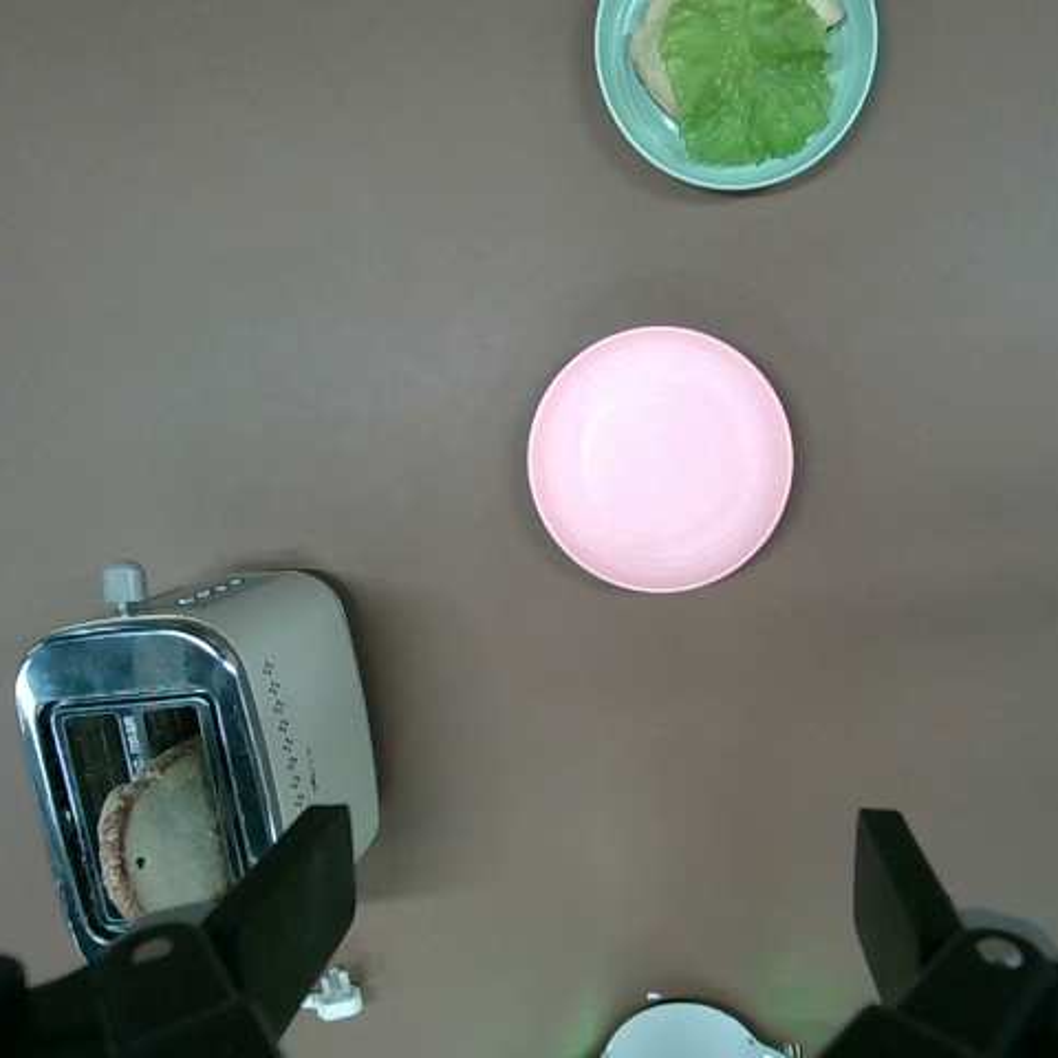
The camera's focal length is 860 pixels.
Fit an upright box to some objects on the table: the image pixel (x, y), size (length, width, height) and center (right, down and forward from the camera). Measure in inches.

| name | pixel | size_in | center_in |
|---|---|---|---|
| pink plate | [662, 459] | [7.7, 7.5, 0.6] | [3.9, -2.0, 25.5] |

